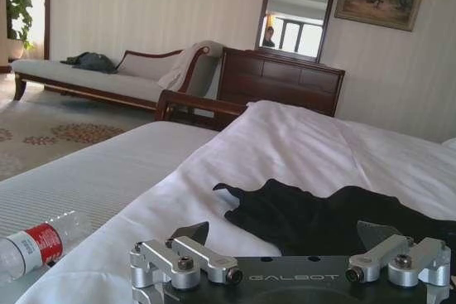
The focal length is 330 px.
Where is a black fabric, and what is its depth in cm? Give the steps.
Location: (91, 61)
Opposite edges: (68, 57), (113, 65)
Size in the image = √((113 - 68)² + (65 - 57)²) = 46 px
Physical size ≈ 45.6 cm
Depth = focal length · physical size / size in the image = 330 · 45.6 / 46 = 327.1 cm
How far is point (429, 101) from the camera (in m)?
3.47
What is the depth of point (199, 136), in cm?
147.7
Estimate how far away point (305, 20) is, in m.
3.36
